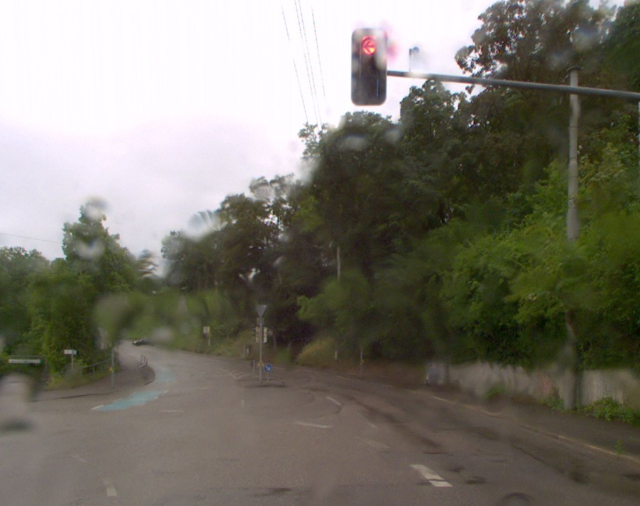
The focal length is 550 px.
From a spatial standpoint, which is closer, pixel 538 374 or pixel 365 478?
pixel 365 478

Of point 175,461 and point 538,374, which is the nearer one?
point 175,461

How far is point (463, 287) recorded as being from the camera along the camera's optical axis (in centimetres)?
2046

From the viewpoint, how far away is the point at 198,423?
45.3ft

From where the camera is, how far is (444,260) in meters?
25.9

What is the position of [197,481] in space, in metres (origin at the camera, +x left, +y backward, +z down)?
(1.67, -7.04, 3.03)

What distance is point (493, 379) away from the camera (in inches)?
829

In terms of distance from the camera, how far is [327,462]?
8.04m

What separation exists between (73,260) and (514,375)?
31588 mm

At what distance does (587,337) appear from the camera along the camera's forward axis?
1422cm

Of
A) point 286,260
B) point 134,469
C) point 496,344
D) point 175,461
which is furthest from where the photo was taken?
point 286,260

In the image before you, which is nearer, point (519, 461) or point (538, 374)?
point (519, 461)

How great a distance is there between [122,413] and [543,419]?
12.5m

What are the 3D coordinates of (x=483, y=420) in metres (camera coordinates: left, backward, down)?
(-4.17, -13.29, 4.17)

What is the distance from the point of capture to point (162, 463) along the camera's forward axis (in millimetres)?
8410

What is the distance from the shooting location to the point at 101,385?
30.7 m

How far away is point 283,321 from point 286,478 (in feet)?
148

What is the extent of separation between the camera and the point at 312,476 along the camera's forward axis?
7.04 meters

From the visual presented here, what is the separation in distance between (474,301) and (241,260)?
1466 inches

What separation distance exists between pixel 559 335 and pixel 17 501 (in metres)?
14.6

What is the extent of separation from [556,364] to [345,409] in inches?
256

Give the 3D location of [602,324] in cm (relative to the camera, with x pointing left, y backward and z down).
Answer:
(-685, -1298, 169)

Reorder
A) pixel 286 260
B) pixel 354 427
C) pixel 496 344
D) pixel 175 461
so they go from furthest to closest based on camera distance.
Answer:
pixel 286 260
pixel 496 344
pixel 354 427
pixel 175 461
